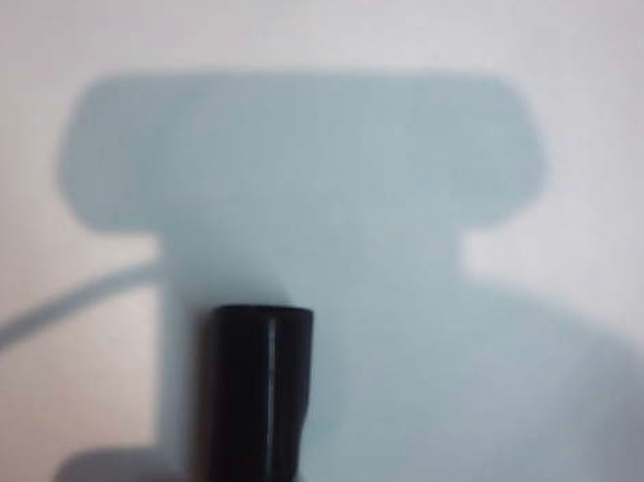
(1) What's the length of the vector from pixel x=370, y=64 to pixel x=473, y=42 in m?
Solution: 0.018 meters
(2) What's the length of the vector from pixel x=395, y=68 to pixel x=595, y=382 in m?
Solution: 0.065 meters
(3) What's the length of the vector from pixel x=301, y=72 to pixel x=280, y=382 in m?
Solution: 0.052 meters
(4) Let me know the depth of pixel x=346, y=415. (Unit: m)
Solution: 0.107 meters
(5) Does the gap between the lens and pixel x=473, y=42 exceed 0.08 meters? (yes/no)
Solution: yes
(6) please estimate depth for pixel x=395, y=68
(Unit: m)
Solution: 0.109 meters
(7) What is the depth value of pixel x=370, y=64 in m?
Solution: 0.108 meters
